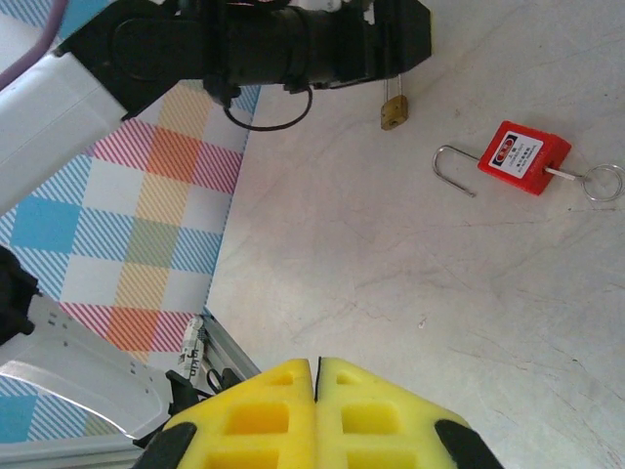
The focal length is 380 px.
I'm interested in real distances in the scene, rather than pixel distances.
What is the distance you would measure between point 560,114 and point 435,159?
0.105 metres

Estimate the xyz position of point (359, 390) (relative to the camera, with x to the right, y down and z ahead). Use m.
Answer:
(0.010, 0.030, 0.074)

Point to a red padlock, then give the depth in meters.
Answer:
(522, 154), 0.260 meters

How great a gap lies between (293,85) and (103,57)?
142 mm

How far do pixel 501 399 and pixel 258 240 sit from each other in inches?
17.14

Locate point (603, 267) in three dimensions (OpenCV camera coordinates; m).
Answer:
(0.176, 0.019, 0.227)

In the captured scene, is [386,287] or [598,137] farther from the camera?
[386,287]

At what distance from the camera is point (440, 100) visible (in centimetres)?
35.8

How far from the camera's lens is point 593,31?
258mm

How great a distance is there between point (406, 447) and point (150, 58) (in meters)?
0.266

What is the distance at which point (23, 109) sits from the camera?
23.9 cm

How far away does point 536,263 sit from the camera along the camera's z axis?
26.0cm

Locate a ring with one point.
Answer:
(603,183)

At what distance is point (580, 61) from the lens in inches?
10.24

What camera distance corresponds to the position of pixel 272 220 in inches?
23.47

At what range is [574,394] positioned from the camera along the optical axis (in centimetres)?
22.7

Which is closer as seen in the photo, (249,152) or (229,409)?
(229,409)

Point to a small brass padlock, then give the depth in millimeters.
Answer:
[395,113], 391 millimeters

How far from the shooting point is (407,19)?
1.004ft
